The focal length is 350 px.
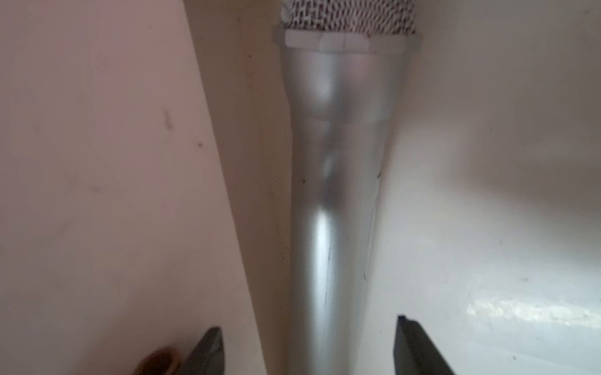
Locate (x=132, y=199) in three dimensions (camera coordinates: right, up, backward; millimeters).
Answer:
(-43, -2, -90)

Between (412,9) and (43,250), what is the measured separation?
119 mm

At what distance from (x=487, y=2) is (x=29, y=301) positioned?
0.151 m

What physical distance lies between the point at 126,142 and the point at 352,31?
7.2 cm

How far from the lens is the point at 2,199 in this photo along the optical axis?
0.072 m

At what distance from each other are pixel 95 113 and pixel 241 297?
0.066 meters

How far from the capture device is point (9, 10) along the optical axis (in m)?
0.071

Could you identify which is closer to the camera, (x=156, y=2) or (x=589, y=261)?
(x=156, y=2)

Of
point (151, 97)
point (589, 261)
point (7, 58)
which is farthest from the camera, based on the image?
point (589, 261)

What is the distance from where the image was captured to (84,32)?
0.267ft

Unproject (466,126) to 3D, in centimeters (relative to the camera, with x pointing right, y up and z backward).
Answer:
(6.4, 2.2, -13.1)

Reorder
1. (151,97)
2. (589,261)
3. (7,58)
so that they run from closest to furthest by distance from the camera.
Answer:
1. (7,58)
2. (151,97)
3. (589,261)

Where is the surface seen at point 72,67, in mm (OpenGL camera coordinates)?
(-53, 26, -80)

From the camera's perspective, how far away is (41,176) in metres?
0.077

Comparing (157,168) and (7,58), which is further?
(157,168)

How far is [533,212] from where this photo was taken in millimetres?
125

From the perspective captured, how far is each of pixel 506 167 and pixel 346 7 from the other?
81mm

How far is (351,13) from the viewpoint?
4.05 inches

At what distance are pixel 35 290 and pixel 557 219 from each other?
0.153m

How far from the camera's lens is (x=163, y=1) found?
0.312 feet

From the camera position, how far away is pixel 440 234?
0.497ft

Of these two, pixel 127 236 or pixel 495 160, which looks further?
pixel 495 160

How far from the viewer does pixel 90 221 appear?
0.275 feet
